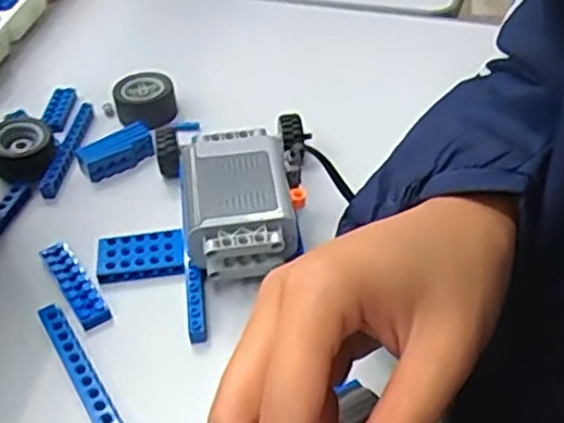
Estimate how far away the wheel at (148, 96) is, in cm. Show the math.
Endpoints: (112, 100), (176, 100)
Actual span ≈ 4.5 cm
Span in the image = 176 - 112 = 64 px
Focal length ≈ 680 px
Distance from the camera = focal length · actual span / span in the image = 680 · 4.5 / 64 = 47.8 cm
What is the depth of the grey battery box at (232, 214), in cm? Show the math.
Endpoints: (238, 131), (238, 279)
Actual span ≈ 8.0 cm
Span in the image = 279 - 131 = 148 px
Distance from the camera = focal length · actual span / span in the image = 680 · 8.0 / 148 = 36.8 cm
